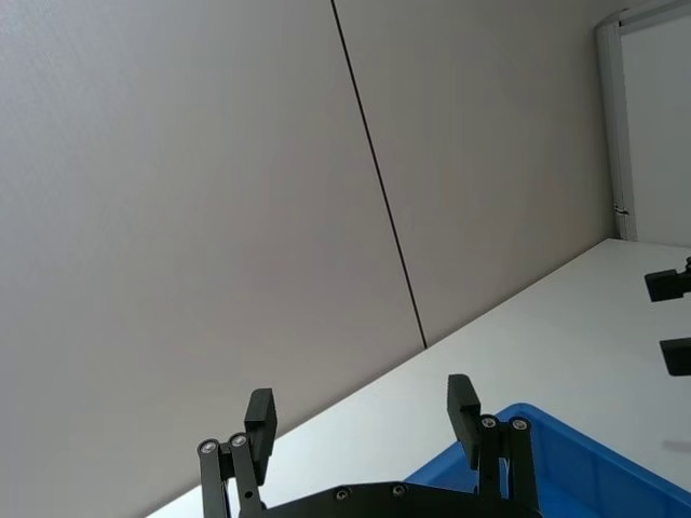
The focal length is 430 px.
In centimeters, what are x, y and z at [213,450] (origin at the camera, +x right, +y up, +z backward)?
(-4.8, -7.1, -15.2)

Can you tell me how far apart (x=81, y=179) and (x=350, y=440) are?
381 millimetres

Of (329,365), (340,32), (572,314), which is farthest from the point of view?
(572,314)

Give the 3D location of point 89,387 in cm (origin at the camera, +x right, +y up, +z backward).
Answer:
(-25.1, -13.2, -41.0)

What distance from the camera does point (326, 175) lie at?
500 millimetres

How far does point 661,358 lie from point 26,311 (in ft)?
2.08

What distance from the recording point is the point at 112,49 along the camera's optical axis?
1.267 ft

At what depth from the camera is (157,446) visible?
44.8cm

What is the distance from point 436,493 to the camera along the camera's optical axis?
12.0cm

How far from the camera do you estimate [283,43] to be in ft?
1.50

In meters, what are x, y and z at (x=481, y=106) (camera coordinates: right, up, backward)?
(0.185, 0.202, -0.585)

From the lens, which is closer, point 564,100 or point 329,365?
point 329,365

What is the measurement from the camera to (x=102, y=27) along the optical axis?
38.0cm

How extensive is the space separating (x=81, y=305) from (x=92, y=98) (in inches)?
7.57

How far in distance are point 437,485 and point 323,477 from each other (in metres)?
0.16

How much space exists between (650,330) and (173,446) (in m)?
0.56

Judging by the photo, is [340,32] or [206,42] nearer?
[206,42]

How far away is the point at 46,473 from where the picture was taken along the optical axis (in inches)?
15.80

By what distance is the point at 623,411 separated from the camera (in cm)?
40.6

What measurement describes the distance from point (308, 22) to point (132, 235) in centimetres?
29.5

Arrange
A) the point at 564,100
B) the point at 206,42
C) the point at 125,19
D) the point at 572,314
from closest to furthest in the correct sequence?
1. the point at 125,19
2. the point at 206,42
3. the point at 572,314
4. the point at 564,100

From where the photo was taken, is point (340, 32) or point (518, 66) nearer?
point (340, 32)

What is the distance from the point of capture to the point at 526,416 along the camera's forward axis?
1.138 ft
